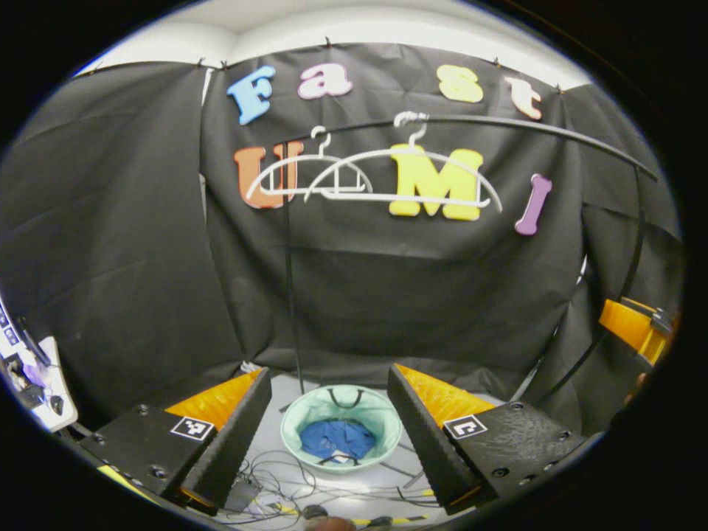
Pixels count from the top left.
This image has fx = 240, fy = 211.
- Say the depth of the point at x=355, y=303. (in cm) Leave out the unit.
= 100.0
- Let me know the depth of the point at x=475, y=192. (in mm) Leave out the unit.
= 726
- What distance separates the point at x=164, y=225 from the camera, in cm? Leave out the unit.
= 68.7
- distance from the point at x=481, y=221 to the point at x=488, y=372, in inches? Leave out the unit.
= 38.5
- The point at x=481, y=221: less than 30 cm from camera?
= no
